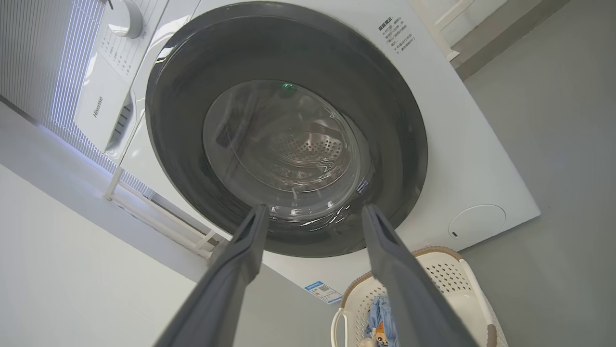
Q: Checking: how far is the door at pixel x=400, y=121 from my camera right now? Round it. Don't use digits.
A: twenty-nine centimetres
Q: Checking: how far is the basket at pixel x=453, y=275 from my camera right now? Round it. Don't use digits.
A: forty-four centimetres
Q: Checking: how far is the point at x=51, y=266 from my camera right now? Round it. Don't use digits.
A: one hundred twelve centimetres
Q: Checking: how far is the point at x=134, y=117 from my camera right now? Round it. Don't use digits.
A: forty-one centimetres
